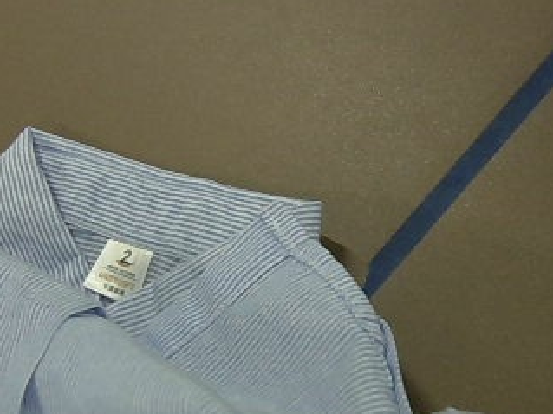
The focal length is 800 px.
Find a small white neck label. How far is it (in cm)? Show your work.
Location: (117, 274)
Edges: (106, 297), (132, 244)
Apparent span = sqrt((132 - 106)^2 + (297 - 244)^2) = 59 px
Actual span: about 2.5 cm
Depth = focal length * actual span / apparent span = 800 * 2.5 / 59 = 33.9 cm
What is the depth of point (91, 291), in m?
0.340
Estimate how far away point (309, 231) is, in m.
0.311
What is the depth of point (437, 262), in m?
0.298
